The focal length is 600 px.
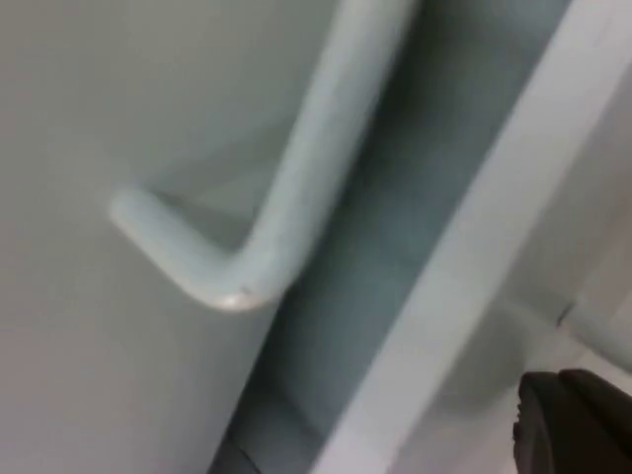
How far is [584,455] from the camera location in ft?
0.280

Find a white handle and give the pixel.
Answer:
[287,198]

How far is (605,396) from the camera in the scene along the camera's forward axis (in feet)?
0.339

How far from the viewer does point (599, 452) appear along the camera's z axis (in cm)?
8.6
